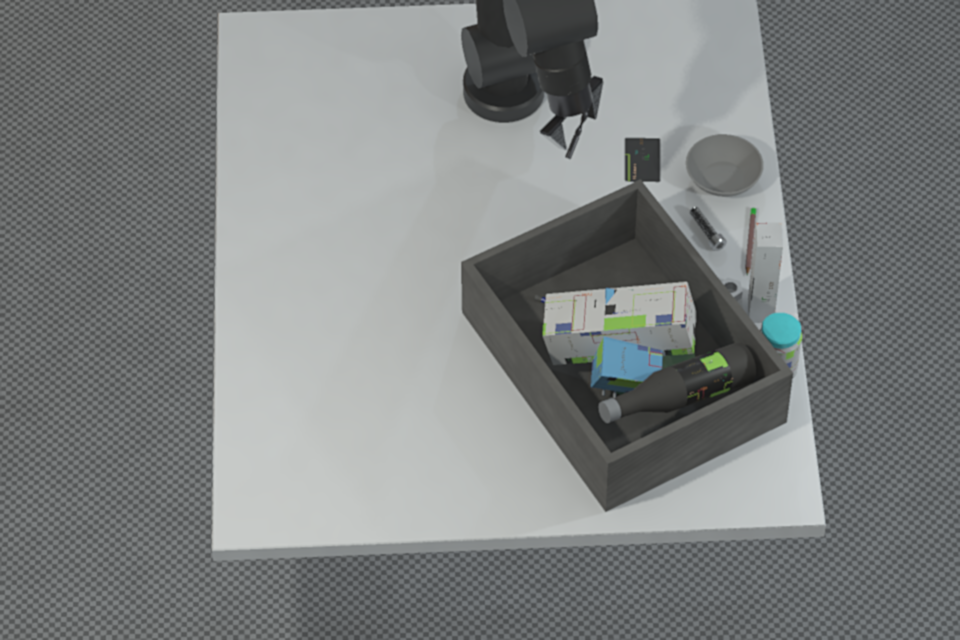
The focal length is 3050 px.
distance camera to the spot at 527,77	15.2 feet
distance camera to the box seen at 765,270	14.2 feet
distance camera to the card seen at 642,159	15.1 feet
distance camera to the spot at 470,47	15.0 feet
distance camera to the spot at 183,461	17.3 feet
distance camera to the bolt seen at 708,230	14.7 feet
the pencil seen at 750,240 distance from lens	14.7 feet
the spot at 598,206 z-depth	14.4 feet
